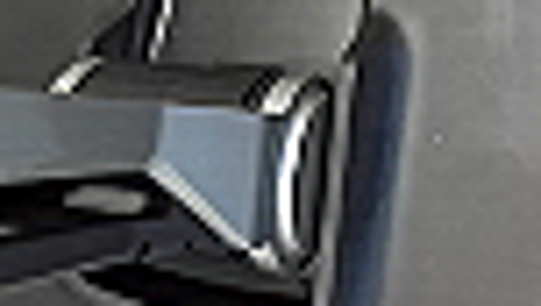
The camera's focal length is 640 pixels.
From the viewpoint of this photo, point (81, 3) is 54 centimetres away.
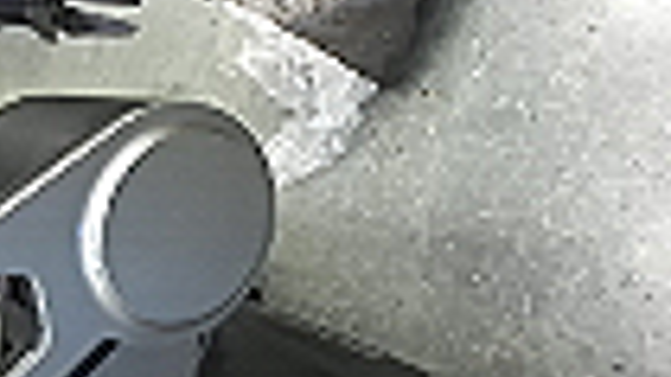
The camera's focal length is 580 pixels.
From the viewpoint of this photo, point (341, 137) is 73 centimetres away.
